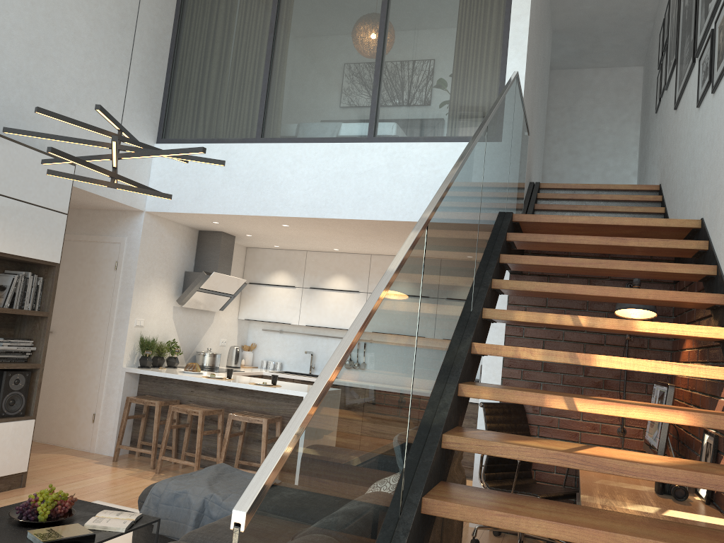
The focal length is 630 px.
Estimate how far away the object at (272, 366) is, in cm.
815.9
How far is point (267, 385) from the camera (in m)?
5.781
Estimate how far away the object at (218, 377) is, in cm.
598.1
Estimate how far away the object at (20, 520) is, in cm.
301.9
